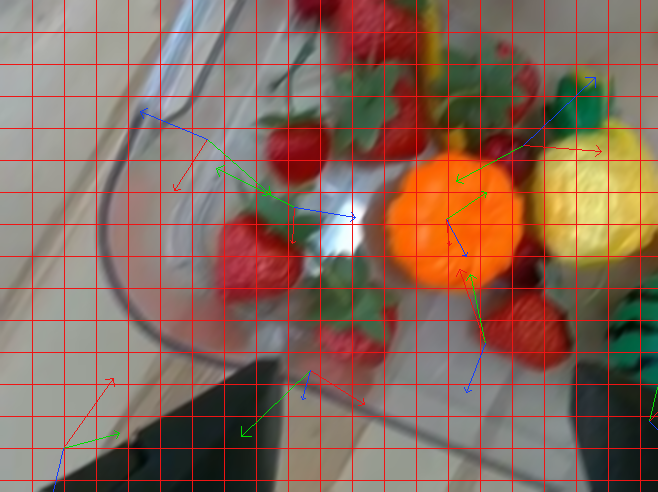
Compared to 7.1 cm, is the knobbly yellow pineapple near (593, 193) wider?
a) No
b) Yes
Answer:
a) No
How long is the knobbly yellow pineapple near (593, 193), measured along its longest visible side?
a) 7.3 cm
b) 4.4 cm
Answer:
a) 7.3 cm
